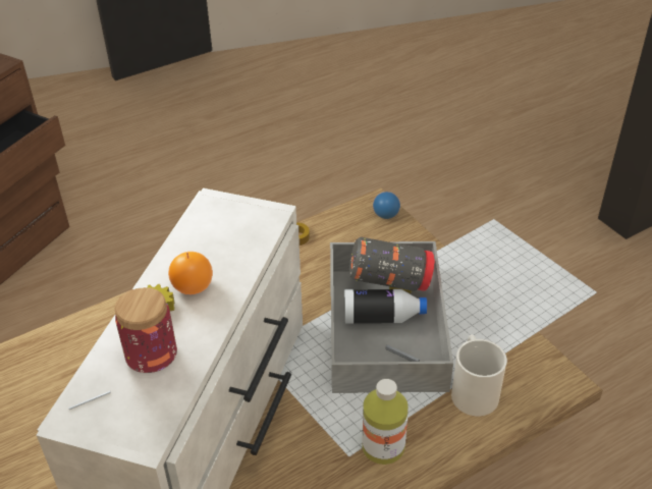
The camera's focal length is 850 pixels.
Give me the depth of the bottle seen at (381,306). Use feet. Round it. 5 ft
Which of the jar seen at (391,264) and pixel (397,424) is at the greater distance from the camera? the jar seen at (391,264)
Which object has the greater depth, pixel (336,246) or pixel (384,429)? pixel (336,246)
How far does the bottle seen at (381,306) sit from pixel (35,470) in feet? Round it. 2 ft
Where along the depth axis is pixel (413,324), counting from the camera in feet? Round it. 5 ft
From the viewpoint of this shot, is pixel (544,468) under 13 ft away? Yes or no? yes
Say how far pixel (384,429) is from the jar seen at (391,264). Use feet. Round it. 1 ft
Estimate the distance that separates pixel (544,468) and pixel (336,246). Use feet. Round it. 3 ft
